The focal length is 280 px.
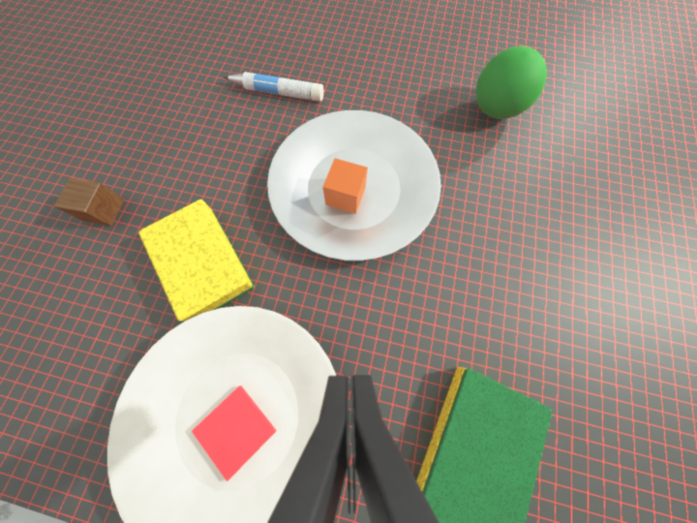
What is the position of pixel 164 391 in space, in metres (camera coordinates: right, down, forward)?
(-0.154, 0.109, 0.236)

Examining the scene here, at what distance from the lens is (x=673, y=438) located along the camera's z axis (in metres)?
0.234

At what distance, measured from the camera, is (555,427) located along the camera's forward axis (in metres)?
0.237

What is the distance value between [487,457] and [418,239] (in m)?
0.188

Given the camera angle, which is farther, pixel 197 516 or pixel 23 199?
pixel 23 199

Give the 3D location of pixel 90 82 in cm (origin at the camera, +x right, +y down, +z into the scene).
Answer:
(-32.2, -22.3, 35.2)

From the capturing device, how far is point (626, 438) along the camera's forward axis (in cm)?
23.4

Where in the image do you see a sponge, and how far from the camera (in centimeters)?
(484, 452), 21.0 centimeters

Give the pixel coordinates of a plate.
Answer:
(188, 391)

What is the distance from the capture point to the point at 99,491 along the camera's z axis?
0.223 metres

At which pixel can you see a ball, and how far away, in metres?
[511,82], 0.280 metres

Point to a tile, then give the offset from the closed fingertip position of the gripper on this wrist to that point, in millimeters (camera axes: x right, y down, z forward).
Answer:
[233,432], offset (-93, 76, 98)

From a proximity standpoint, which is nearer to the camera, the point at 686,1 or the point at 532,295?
the point at 532,295

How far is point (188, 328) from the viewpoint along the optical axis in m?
0.240

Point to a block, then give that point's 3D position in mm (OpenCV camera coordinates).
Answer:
(345, 185), at (-3, -71, 264)

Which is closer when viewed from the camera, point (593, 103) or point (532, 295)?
point (532, 295)

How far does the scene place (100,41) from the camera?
1.226 feet

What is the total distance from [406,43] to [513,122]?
0.177m

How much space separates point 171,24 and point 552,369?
1.993 feet

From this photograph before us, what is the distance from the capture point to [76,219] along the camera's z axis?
29.5cm

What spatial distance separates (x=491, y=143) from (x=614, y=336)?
0.228 m

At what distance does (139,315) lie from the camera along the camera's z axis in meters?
0.265
